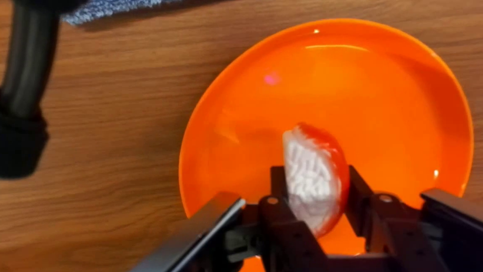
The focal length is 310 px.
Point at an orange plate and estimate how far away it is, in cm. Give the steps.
Location: (341, 74)
Edges: (190, 120), (468, 109)
Size in the image = √((468 - 190)² + (120 - 109)²) = 278 px
Physical size ≈ 16.6 cm
Distance = focal length · physical size / size in the image = 310 · 16.6 / 278 = 18.5 cm
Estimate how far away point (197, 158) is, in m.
0.200
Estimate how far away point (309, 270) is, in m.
0.079
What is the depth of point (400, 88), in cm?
19.6
